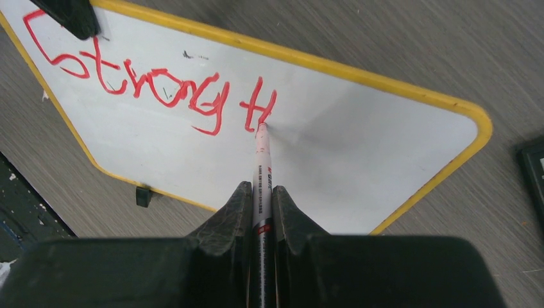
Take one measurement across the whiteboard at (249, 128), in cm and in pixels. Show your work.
Actual span ~ 29.8 cm
Opposite edges: (29, 65), (437, 183)
Apparent span = sqrt((437 - 29)**2 + (183 - 65)**2) = 425 px
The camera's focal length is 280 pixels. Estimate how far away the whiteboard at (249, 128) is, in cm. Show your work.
Depth = focal length * actual span / apparent span = 280 * 29.8 / 425 = 19.6 cm
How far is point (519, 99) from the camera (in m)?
0.291
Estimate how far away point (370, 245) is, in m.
0.034
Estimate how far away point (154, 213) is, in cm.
34.3
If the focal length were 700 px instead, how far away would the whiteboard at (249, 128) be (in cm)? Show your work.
Depth = focal length * actual span / apparent span = 700 * 29.8 / 425 = 49.1 cm
